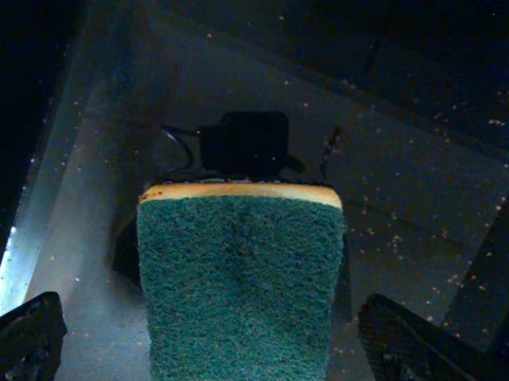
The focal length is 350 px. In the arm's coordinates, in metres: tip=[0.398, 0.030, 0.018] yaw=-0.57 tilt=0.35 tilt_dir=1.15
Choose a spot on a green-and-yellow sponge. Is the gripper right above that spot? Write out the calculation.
Green-and-yellow sponge: at (239, 275)
Spot straight below the gripper: (207, 313)
Gap right in the image ≈ 0.008 m
Gap up in the image ≈ 0.011 m
Image right, in the arm's axes = (cos(yaw), sin(yaw)) = (cos(-0.57), sin(-0.57)) = (0.842, -0.540)
Image up, in the arm's axes = (-sin(yaw), cos(yaw)) = (0.540, 0.842)
Move = gap right * image right + gap up * image up = 0.008 * (0.842, -0.540) + 0.011 * (0.540, 0.842) = (0.013, 0.005) m
Goal = tip + move = (0.398, 0.030) + (0.013, 0.005) = (0.411, 0.035) m
Length of the move = sqrt(0.013^2 + 0.005^2) = 0.014 m
Lined up (within 0.02 m)? 0.014 < 0.02, so yes
